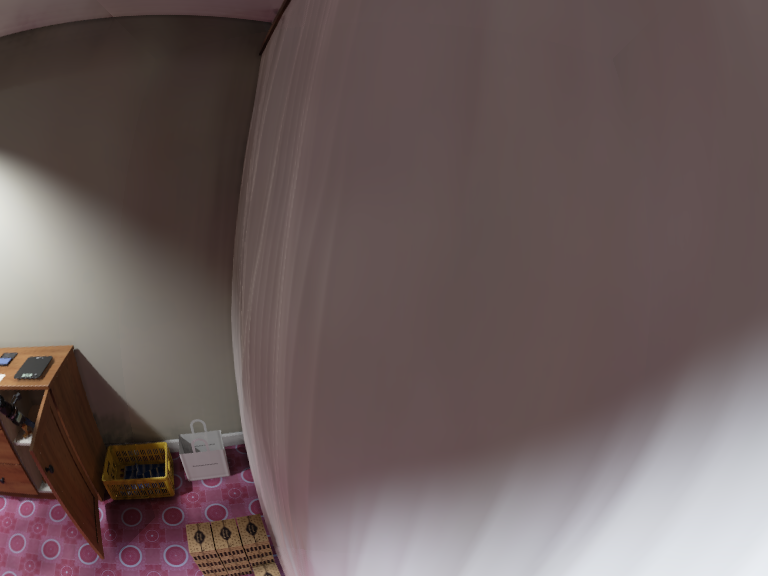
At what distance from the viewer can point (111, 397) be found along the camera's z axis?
1.43 meters

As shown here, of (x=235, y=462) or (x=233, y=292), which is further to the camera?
(x=235, y=462)

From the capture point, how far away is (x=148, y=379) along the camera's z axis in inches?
60.30

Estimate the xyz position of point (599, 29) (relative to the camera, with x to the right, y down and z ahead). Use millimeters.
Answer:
(134, -161, 137)

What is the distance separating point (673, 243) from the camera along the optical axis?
0.396 feet

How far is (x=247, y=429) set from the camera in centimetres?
122.1

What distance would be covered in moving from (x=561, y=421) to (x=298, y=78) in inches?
30.35

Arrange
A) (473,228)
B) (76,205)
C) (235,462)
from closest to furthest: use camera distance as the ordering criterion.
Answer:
(473,228), (76,205), (235,462)

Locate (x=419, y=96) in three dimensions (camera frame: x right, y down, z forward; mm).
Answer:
(31, -168, 264)

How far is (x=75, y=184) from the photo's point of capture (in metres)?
1.09

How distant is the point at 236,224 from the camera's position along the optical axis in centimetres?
150.3

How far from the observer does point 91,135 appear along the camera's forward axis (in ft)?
3.50

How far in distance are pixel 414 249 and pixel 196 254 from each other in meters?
1.58

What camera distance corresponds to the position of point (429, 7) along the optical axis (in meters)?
0.24

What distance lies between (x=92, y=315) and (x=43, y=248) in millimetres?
449

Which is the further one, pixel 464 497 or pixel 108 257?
pixel 108 257

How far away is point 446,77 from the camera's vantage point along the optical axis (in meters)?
0.24

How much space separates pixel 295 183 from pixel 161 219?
1256 mm

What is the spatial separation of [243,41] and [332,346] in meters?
1.72

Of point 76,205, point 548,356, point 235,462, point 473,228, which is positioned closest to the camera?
point 548,356

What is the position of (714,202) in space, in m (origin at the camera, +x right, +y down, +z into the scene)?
(0.149, -0.039, 0.097)

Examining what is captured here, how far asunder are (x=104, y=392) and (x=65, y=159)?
127.0 centimetres

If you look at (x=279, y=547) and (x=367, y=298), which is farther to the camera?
(x=279, y=547)
